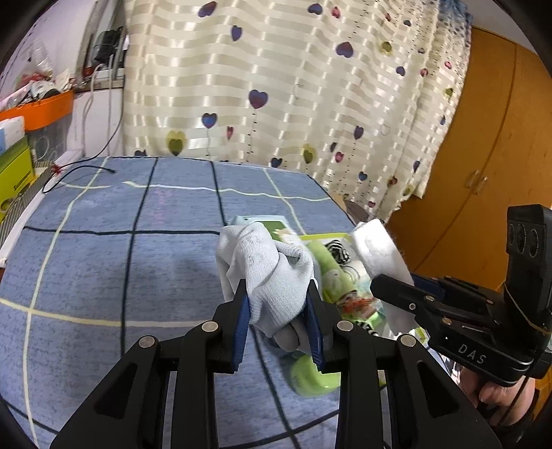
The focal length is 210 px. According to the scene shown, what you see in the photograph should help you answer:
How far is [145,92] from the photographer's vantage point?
40.1 cm

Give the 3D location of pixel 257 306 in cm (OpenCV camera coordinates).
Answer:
(-0.9, 3.8, 10.3)

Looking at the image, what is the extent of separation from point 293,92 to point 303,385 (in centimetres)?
69.3

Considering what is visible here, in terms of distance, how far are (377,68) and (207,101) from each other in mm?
666

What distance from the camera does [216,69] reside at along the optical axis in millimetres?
430

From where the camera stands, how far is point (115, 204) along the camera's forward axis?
12.73 inches

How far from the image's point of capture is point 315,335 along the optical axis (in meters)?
0.077

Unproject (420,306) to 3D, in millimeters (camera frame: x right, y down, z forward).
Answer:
(98, 50, 111)

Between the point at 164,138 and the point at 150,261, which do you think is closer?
the point at 150,261

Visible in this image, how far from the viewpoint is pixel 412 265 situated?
0.957m

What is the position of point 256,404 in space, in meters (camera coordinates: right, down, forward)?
(-0.020, 0.189, 0.174)

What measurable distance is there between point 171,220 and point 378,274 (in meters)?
0.334

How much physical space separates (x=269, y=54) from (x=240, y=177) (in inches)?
15.74

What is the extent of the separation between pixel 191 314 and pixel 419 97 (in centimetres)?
112.6

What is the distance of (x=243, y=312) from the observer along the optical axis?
9.2cm

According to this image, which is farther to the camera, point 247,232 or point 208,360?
point 247,232

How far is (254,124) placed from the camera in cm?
64.1

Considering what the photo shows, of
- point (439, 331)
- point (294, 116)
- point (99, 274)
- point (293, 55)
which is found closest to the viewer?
point (439, 331)

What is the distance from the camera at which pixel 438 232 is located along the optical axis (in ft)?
2.701

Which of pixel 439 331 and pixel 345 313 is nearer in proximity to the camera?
pixel 439 331

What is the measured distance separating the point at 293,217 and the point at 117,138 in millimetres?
553

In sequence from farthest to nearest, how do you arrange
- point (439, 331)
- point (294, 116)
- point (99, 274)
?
1. point (294, 116)
2. point (99, 274)
3. point (439, 331)

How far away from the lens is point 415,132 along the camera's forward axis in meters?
0.746
